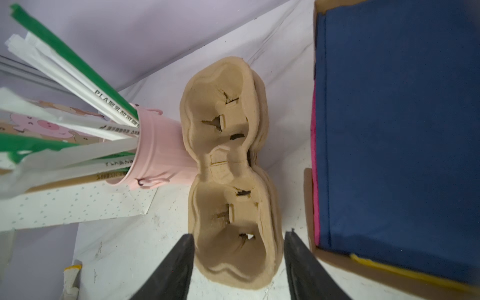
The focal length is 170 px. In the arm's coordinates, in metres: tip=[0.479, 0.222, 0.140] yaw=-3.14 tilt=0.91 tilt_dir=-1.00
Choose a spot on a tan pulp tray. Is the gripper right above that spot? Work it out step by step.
Tan pulp tray: at (234, 209)
Spot straight below the gripper: (275, 224)
Error right in the image: about -0.068 m
Error up in the image: about 0.005 m
Image right, in the arm's axes = (cos(yaw), sin(yaw)) = (cos(-3.14), sin(-3.14)) = (-1.000, -0.002)
Image up, in the arm's axes = (-sin(yaw), cos(yaw)) = (0.002, -1.000)
Move = error right * image right + error up * image up = -0.068 * (-1.000, -0.002) + 0.005 * (0.002, -1.000) = (0.068, -0.005) m
New position = tip + move = (0.479, 0.222) + (0.068, -0.005) = (0.547, 0.217) m
Distance to move = sqrt(0.068^2 + (-0.005)^2) = 0.068 m
Lined up (within 0.02 m)? 0.068 >= 0.02, so no
